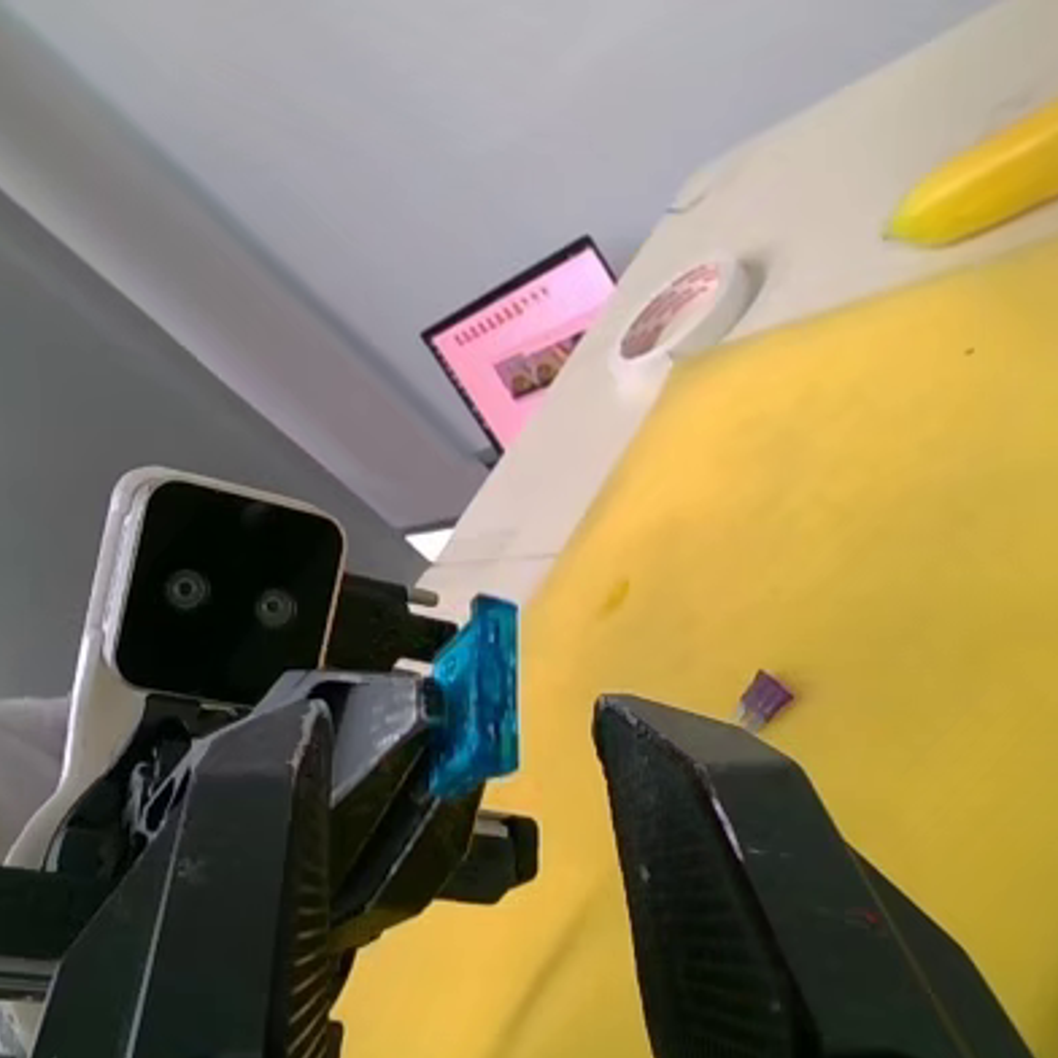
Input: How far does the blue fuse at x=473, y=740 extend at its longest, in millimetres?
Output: 18 mm
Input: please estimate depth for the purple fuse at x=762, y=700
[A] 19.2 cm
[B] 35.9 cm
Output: [B]
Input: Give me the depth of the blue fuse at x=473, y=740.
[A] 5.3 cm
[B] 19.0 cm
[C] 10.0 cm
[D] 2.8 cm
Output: [C]
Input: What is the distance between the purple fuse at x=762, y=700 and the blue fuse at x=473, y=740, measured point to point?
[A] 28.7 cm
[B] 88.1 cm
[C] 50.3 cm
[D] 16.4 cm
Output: [A]
